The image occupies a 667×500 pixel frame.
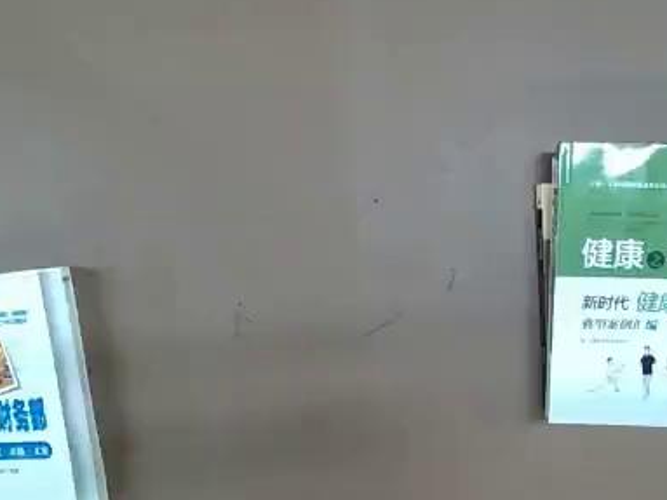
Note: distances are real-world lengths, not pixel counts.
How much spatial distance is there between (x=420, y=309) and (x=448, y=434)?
11.8 cm

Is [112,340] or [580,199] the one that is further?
[112,340]

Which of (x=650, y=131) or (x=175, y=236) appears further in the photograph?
(x=175, y=236)

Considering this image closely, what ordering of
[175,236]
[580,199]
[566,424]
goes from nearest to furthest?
[580,199], [566,424], [175,236]

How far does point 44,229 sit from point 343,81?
303mm

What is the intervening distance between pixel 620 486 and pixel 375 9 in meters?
0.484

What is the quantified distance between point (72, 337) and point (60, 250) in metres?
0.081

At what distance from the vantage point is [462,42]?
0.595 metres

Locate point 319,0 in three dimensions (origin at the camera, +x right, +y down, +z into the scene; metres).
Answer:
(-0.010, -0.218, 0.612)

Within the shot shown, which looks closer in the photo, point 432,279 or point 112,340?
point 432,279

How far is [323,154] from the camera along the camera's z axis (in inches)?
24.12

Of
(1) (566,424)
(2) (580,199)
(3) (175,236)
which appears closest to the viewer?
(2) (580,199)

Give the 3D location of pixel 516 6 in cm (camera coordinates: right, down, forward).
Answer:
(16.1, -21.3, 58.9)

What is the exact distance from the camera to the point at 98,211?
2.102 feet

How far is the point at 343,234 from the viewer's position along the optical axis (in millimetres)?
611

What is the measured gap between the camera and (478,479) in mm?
597

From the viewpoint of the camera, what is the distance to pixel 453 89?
1.958 feet

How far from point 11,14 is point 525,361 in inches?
21.77

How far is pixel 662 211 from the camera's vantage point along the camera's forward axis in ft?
1.754

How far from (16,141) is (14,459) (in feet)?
0.926

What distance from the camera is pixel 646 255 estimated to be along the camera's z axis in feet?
1.759

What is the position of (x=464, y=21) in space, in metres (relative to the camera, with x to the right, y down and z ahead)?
(0.115, -0.200, 0.595)

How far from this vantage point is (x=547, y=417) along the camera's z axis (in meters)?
0.553
